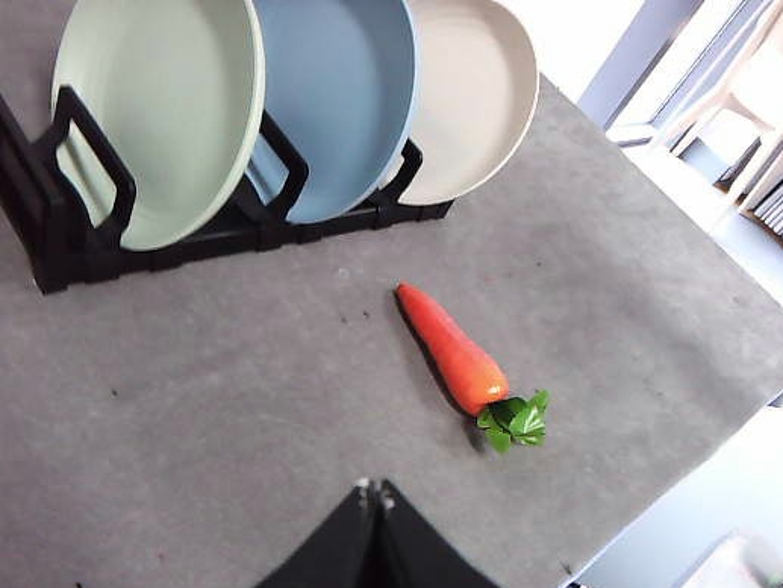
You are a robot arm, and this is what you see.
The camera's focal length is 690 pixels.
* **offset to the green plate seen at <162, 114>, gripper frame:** Left 15 centimetres / up 7 centimetres / forward 39 centimetres.
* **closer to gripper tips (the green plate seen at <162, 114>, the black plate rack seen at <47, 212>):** The black plate rack.
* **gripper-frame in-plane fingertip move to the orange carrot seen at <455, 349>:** Right 6 centimetres / down 11 centimetres.
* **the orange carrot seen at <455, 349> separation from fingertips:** 42 centimetres.
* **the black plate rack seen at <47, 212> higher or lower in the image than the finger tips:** Higher.
